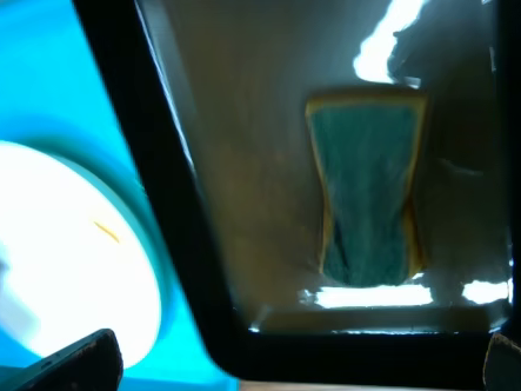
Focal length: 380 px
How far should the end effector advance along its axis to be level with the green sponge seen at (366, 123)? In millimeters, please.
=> 100 mm
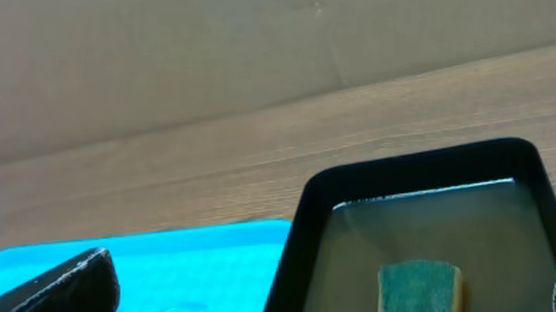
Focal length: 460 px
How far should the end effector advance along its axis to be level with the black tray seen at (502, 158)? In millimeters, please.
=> 242 mm
